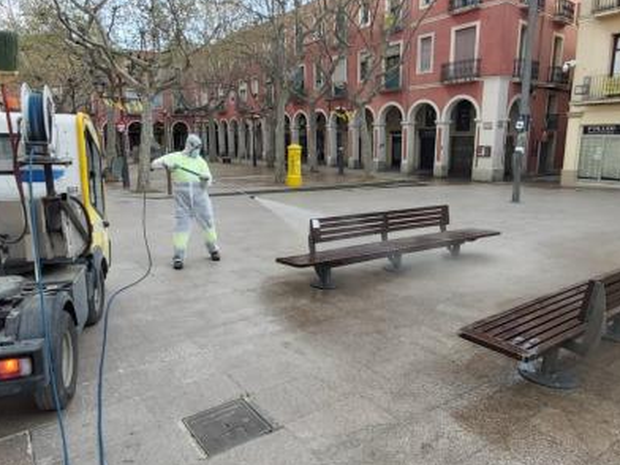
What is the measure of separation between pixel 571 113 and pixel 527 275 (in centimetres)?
1693

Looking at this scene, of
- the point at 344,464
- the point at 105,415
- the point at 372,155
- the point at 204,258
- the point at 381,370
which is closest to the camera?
the point at 344,464

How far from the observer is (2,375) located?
2681 millimetres

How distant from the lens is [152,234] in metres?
9.14

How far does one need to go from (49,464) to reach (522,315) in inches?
122

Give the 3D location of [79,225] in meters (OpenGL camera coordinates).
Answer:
(-1.80, 0.06, -4.08)

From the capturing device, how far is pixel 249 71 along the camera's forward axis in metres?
29.5

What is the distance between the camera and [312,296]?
5.44 m

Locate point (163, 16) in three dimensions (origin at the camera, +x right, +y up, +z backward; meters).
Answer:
(-4.38, 6.49, -15.63)

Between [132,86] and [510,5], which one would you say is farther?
[510,5]

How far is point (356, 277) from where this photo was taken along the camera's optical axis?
6176mm

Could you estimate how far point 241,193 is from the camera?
16460mm

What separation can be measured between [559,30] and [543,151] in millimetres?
5617

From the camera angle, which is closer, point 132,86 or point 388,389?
point 388,389

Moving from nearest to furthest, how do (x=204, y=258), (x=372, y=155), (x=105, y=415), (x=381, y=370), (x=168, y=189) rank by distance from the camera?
(x=105, y=415) → (x=381, y=370) → (x=204, y=258) → (x=168, y=189) → (x=372, y=155)

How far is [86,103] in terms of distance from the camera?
102ft

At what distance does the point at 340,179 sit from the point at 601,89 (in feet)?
35.1

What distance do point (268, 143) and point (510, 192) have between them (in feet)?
57.3

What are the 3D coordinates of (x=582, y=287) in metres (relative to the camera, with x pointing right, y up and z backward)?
(2.22, -0.44, -4.13)

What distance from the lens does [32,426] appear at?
9.92 ft

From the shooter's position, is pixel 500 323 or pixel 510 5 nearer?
pixel 500 323

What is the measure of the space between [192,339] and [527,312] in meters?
2.66

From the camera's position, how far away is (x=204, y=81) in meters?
28.0
